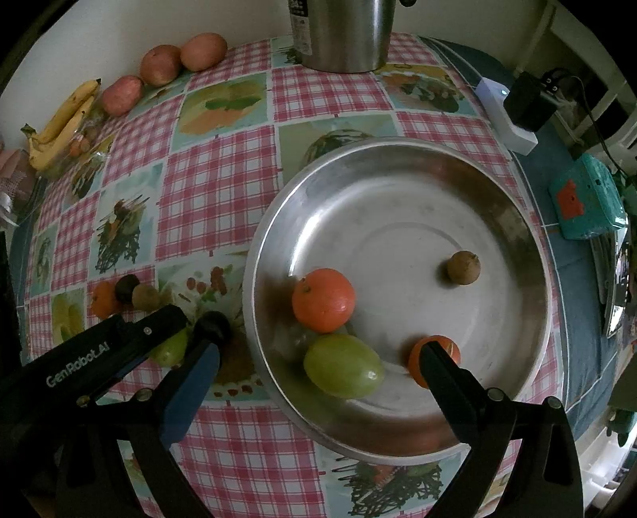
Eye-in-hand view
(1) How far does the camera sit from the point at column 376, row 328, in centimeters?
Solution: That's 16.5 cm.
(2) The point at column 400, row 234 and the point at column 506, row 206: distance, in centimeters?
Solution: Just about 9.8 cm.
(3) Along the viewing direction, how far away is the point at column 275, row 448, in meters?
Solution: 0.149 m, roughly.
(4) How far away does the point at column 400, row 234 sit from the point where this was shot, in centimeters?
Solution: About 17.8 cm from the camera.
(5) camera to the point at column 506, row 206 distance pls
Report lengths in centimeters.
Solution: The camera is 15.1 cm from the point at column 506, row 206.
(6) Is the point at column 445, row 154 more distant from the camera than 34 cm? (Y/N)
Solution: N.
